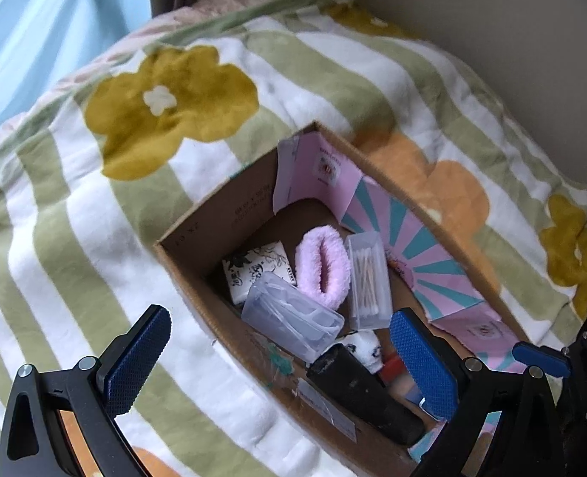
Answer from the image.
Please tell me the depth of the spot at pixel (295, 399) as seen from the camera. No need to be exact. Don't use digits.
Fifteen centimetres.
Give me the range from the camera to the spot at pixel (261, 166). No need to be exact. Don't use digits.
Twenty-one centimetres.
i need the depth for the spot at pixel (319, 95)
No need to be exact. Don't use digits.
Thirty centimetres.
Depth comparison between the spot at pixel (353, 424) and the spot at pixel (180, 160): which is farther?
The spot at pixel (180, 160).
